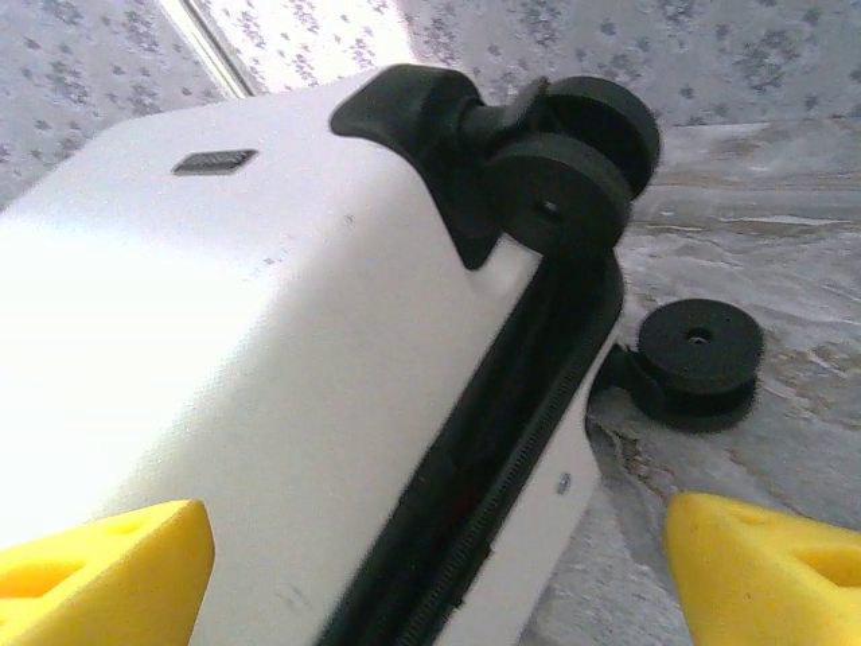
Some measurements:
Would pushing the black caster wheel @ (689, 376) toward the gripper mean moving it leftward in the camera's view?

Yes.

If this image is rotated 90 degrees counterclockwise, would the black caster wheel end up below or above the gripper?

Above.

